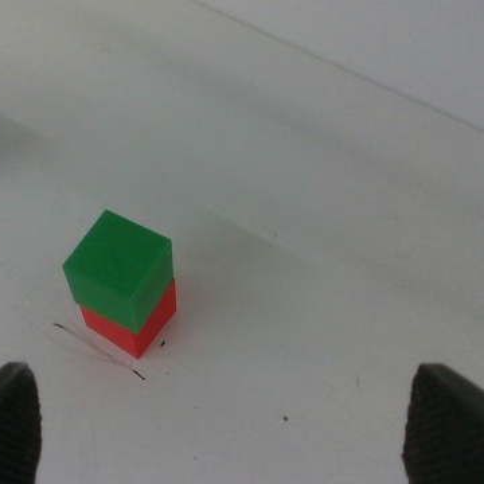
- sideways alignment to the green cube (cm; use signs: + is left): 5.3
- end effector to the green cube axial (cm): 25.0
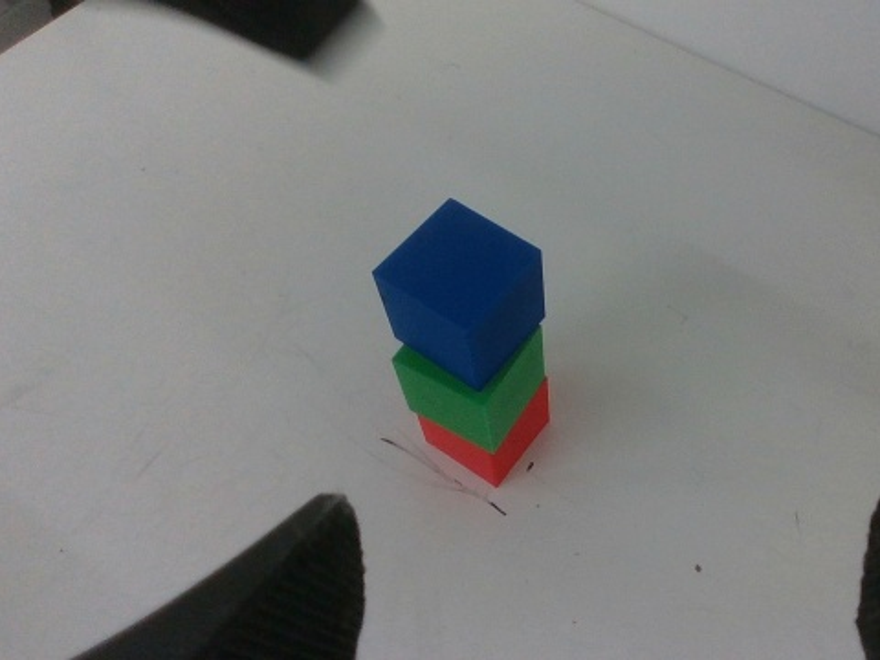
- sideways alignment to the blue cube located at column 459, row 277 (cm; use signs: + is left): 5.3
- end effector to the green cube located at column 472, row 411 axial (cm): 24.7
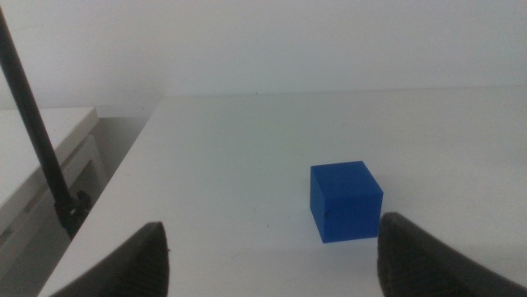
- sideways alignment to the dark pole (cm; use signs: + is left): 25.4
- end effector to the blue cube axial (cm): 17.4
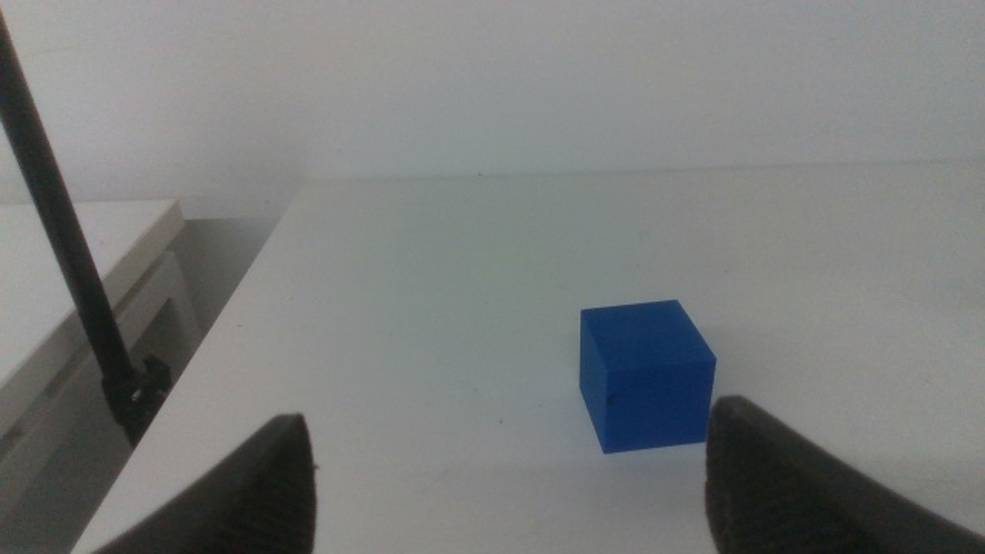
- sideways alignment to the thin black rod (cm; use signs: + is left): 26.8
- end effector to the blue cube axial (cm): 17.4
